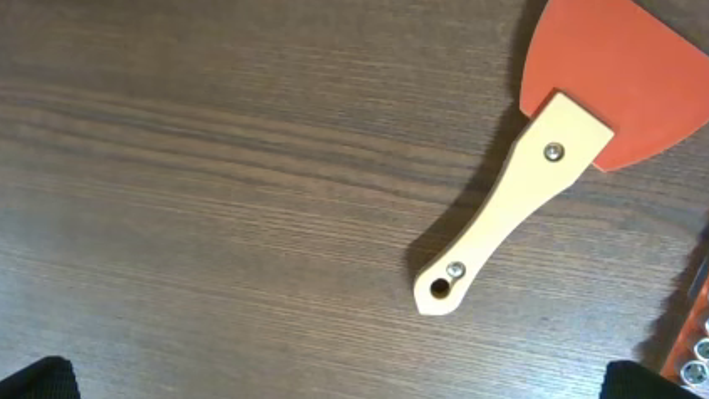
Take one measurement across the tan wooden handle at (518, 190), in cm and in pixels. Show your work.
True size ≈ 12.8 cm
Edge pixels: (417, 307), (587, 112)
Apparent size = √((587 − 417)² + (307 − 112)²) = 259 px
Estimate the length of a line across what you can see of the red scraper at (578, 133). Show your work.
True size ≈ 17.3 cm
Edge pixels: (450, 310), (660, 21)
Apparent size = √((660 − 450)² + (310 − 21)²) = 357 px
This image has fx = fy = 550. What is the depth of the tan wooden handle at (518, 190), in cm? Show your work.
Depth = focal length × true size / apparent size = 550 × 12.8 / 259 = 27.2 cm
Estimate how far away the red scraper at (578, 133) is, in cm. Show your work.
Depth = focal length × true size / apparent size = 550 × 17.3 / 357 = 26.7 cm
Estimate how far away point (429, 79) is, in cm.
28.8
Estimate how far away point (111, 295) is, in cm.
32.8
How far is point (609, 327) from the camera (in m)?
0.28
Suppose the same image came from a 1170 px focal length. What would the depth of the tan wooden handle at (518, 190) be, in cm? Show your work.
Depth = focal length × true size / apparent size = 1170 × 12.8 / 259 = 57.8 cm
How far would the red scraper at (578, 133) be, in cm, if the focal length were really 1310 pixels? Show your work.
Depth = focal length × true size / apparent size = 1310 × 17.3 / 357 = 63.5 cm
